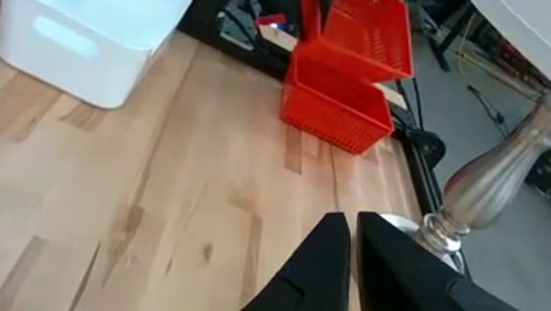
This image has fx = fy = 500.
Question: So how far away from us is the spot at <415, 193> in this picture? Reply in plain English.
Answer: The spot at <415, 193> sits about 0.694 m away.

Question: What's the distance from my viewpoint to the spot at <88, 274>? Reply in plain English.
Answer: Looks like 0.367 m.

Question: camera to the spot at <189, 98> longer than camera to the spot at <484, 247>?
Answer: no

Question: Can you measure the spot at <57, 134> to the spot at <438, 109>? Reply in plain English.
Answer: ~3.418 m

Question: what is distance of the spot at <438, 109> to the camera
Reply in plain English.
Answer: 3.564 m from the camera.

Question: the camera and the spot at <319, 173> less than 1.3 m apart?
Answer: yes

